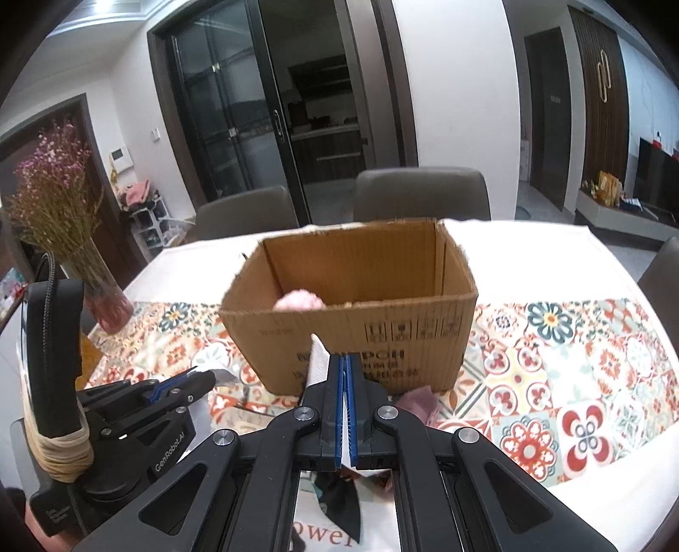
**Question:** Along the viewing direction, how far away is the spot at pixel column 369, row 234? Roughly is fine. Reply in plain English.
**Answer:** From where the picture was taken, the spot at pixel column 369, row 234 is about 13 inches away.

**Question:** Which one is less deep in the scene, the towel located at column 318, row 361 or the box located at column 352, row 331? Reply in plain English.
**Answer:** Of the box located at column 352, row 331 and the towel located at column 318, row 361, the one nearer the lens is the towel.

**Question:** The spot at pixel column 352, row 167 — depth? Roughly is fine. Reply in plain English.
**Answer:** In camera coordinates, the spot at pixel column 352, row 167 has a depth of 125 inches.

